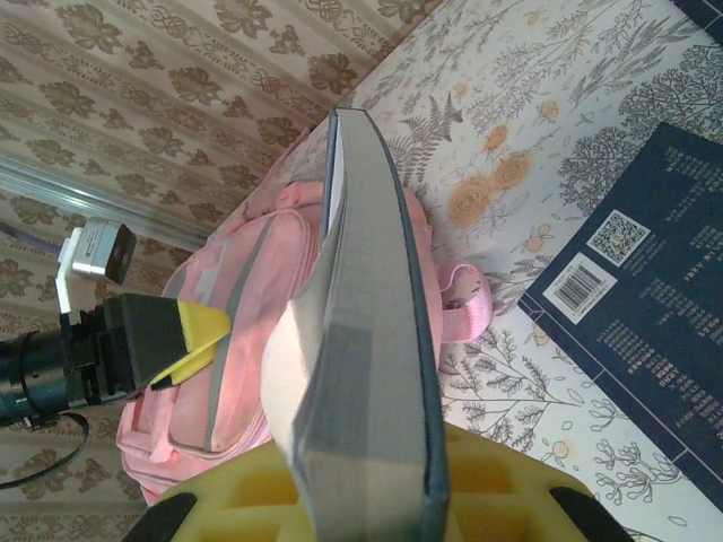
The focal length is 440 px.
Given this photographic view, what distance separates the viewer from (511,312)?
295 millimetres

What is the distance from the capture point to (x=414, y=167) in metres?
0.429

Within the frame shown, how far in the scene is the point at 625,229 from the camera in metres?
0.242

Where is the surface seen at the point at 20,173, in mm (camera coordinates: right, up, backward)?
(-595, 168, -754)

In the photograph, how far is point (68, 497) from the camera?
0.657m

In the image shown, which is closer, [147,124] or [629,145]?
[629,145]

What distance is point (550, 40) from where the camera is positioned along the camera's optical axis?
1.120ft

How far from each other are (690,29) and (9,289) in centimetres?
90.6

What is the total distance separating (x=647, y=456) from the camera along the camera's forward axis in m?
0.211

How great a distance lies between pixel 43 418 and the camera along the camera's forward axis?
0.939 ft

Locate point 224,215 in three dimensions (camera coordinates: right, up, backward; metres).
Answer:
(-0.286, 0.113, -0.897)

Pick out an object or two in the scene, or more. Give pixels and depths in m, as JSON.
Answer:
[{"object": "dark blue book", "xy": [633, 306], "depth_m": 0.229}, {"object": "thick grey-edged book", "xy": [380, 282], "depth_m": 0.065}]

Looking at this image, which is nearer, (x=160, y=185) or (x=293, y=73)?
(x=293, y=73)

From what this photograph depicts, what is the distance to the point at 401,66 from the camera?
0.509 metres

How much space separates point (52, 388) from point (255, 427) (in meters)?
0.131

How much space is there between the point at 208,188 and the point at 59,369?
59.6cm

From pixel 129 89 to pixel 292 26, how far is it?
26.5 centimetres

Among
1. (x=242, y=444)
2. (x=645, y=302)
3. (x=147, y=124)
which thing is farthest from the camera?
(x=147, y=124)
